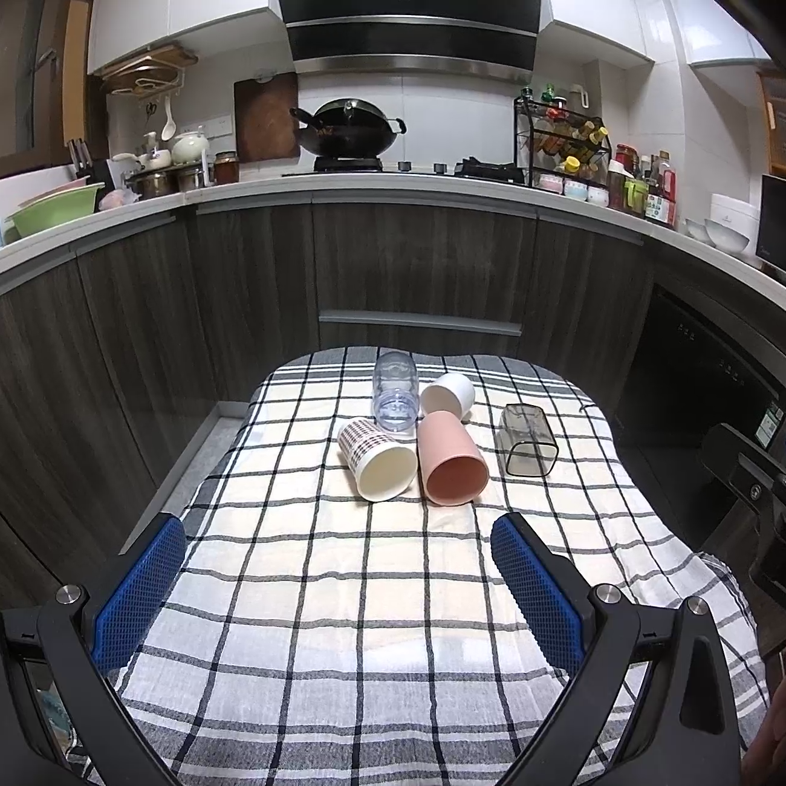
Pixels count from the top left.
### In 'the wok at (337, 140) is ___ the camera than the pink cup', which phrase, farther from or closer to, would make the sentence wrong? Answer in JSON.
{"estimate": "closer to"}

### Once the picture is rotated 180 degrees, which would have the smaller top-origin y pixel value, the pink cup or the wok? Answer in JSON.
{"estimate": "the pink cup"}

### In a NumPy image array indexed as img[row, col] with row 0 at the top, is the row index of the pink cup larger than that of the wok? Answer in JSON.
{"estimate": "yes"}

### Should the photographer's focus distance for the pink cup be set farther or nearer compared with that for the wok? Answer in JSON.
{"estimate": "nearer"}

